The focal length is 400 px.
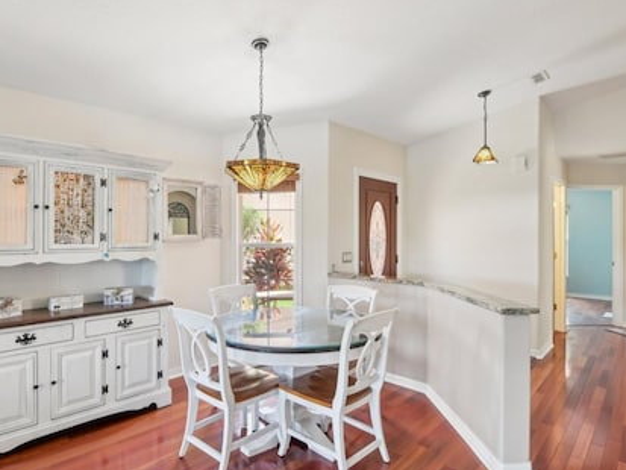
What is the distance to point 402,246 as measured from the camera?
5.54m

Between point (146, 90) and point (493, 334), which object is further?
point (146, 90)

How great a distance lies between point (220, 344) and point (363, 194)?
3003 mm

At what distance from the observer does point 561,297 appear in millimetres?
5976

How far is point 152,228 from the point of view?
3351 millimetres

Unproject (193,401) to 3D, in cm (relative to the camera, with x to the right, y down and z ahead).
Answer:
(-78, 107, 250)

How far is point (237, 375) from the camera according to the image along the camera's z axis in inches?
105

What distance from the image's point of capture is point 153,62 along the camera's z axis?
2.68 metres

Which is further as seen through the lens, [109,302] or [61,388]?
[109,302]

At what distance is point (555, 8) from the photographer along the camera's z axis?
8.23 ft

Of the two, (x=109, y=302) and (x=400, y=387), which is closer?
(x=109, y=302)

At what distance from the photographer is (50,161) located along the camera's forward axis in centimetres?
272

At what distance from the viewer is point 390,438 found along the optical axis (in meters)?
2.82

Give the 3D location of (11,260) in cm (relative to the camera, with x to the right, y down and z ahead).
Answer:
(-205, 17, 254)

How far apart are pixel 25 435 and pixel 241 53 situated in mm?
2926

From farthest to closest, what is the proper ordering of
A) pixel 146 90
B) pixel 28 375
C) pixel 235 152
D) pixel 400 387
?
1. pixel 235 152
2. pixel 400 387
3. pixel 146 90
4. pixel 28 375

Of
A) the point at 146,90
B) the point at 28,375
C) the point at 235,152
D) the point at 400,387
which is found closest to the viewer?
the point at 28,375

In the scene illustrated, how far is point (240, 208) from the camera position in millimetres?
4420

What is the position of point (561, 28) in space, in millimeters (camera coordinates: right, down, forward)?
(1599, -1344, 2788)

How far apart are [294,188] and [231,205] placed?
75cm

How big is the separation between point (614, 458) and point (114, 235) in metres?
3.80

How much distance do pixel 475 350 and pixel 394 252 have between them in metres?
2.62

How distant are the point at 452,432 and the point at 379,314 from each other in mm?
1261
